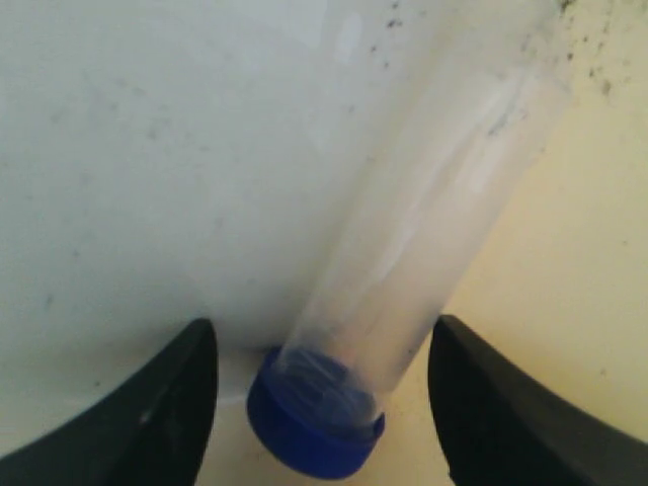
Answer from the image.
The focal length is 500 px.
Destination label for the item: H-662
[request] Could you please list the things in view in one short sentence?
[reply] A translucent tube with a blue cap lies on a pale, speckled surface between two dark gripper fingers.
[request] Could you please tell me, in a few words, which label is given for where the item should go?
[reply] Label H-662
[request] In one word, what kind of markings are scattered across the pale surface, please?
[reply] Specks
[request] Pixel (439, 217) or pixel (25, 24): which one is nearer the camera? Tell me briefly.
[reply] Pixel (25, 24) is in front.
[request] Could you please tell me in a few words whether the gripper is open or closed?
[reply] It is open.
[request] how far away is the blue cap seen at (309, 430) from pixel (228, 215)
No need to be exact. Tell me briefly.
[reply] The distance is about 5 cm.
